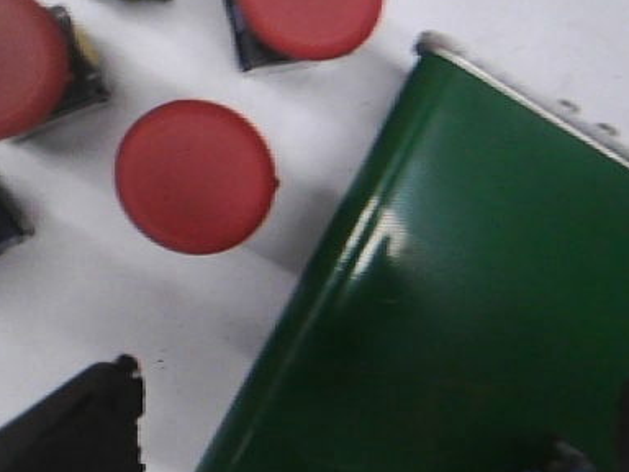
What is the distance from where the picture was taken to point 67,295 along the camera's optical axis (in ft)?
0.895

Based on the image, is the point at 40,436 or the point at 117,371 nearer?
the point at 40,436

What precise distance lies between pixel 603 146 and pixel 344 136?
92 millimetres

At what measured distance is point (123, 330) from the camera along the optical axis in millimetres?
276

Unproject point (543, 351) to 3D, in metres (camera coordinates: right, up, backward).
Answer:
(0.064, -0.032, -0.221)

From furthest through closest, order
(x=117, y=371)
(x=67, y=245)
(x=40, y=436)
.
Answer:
(x=67, y=245), (x=117, y=371), (x=40, y=436)

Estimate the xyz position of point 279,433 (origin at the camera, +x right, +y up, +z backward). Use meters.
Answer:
(-0.009, -0.052, -0.213)

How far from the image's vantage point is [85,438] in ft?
0.328

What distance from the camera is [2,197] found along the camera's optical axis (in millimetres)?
257

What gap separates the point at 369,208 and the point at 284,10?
0.180 feet

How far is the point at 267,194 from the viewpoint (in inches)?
8.01

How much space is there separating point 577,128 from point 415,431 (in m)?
0.095

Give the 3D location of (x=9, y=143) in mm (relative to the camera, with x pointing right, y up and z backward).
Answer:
(-96, 29, -266)

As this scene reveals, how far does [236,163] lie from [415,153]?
4.8cm

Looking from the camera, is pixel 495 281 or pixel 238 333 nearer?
pixel 495 281

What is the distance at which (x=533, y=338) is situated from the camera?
0.220 m

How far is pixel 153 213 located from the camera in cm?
19.9

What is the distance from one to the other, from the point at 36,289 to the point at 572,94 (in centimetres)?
19.7

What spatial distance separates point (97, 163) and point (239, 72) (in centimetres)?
5.5

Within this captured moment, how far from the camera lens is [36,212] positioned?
0.270 m

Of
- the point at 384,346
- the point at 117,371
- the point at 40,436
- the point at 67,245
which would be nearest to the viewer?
the point at 40,436

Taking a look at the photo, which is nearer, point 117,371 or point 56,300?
point 117,371

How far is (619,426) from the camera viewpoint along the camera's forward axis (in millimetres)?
112
